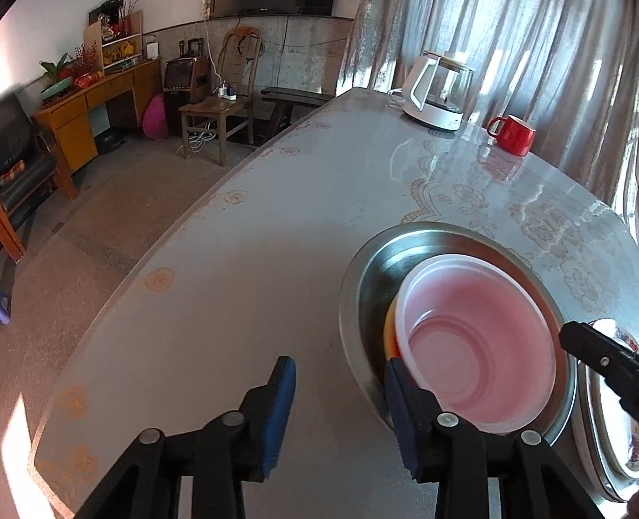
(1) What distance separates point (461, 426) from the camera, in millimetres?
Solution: about 64 mm
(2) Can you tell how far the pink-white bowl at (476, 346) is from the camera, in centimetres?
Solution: about 17.4 cm
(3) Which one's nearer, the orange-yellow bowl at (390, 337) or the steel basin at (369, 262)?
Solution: the orange-yellow bowl
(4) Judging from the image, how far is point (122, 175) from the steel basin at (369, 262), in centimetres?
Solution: about 222.5 cm
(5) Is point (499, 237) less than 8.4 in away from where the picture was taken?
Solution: no
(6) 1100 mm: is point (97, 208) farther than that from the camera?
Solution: yes
